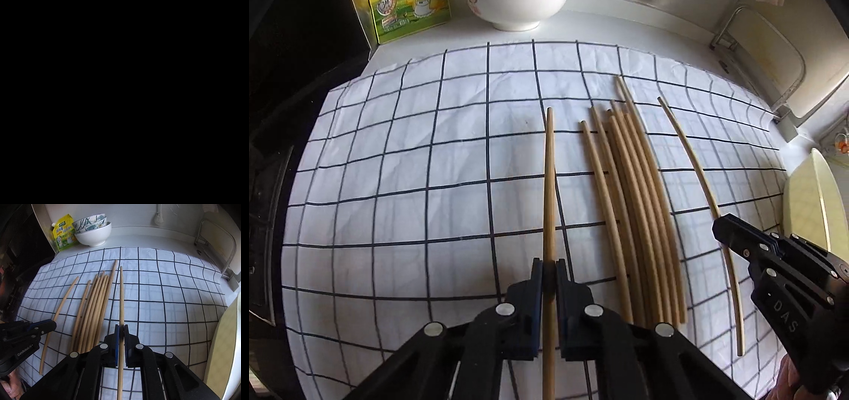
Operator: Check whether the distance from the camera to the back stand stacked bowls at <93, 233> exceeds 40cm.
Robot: No.
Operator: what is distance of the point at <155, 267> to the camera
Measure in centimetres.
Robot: 20.6
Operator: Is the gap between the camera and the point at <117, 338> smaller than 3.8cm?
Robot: No.
